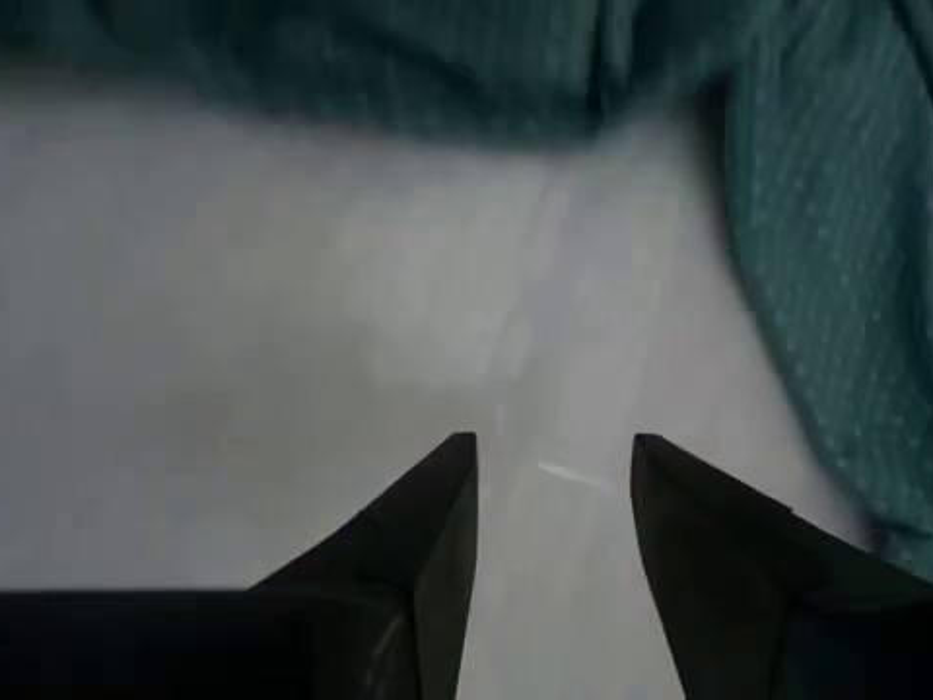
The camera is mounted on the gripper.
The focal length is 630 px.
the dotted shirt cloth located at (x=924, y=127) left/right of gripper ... right
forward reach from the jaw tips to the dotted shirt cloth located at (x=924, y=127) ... 6.8 in
